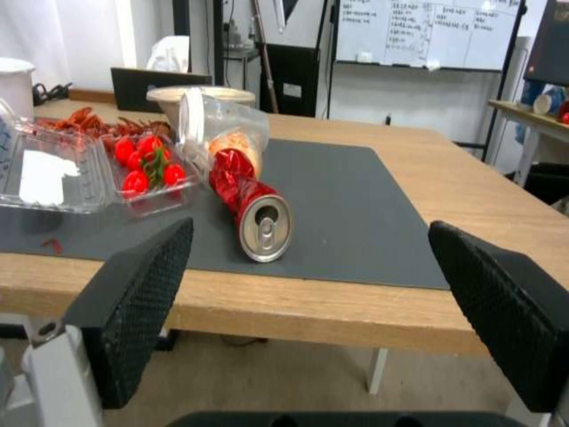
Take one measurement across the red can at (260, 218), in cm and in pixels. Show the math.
True size ~ 13.3 cm
Edges: (226, 149), (279, 256)
Apparent size = sqrt((279 - 226)**2 + (256 - 149)**2) = 119 px
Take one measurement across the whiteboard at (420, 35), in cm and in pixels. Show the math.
True size ~ 143.1 cm
Edges: (337, 35), (511, 35)
Apparent size = 511 - 337 = 174 px
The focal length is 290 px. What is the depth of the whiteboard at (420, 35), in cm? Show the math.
Depth = focal length * true size / apparent size = 290 * 143.1 / 174 = 238.5 cm
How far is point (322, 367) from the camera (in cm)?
113.9
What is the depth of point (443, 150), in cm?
68.0
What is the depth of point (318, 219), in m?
0.370
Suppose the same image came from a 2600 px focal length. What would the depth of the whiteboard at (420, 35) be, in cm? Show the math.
Depth = focal length * true size / apparent size = 2600 * 143.1 / 174 = 2138.3 cm
